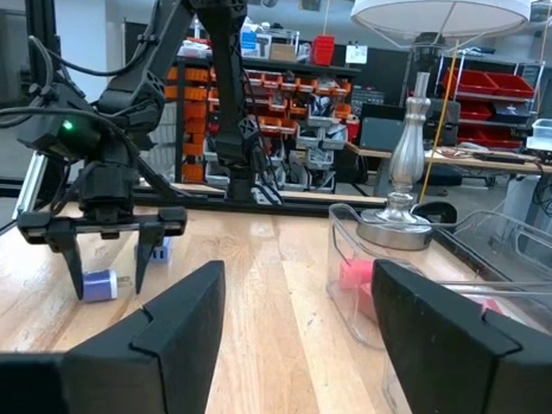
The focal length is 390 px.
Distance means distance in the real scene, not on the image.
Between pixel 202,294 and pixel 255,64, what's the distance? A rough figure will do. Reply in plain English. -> About 233 centimeters.
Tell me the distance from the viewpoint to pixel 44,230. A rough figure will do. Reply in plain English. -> 40 centimeters or so.
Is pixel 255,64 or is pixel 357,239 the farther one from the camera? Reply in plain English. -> Pixel 255,64 is more distant.
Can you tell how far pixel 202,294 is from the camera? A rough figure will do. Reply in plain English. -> I'd estimate 8 centimeters.
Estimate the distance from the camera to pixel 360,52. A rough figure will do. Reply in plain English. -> Pixel 360,52 sits about 439 centimeters away.
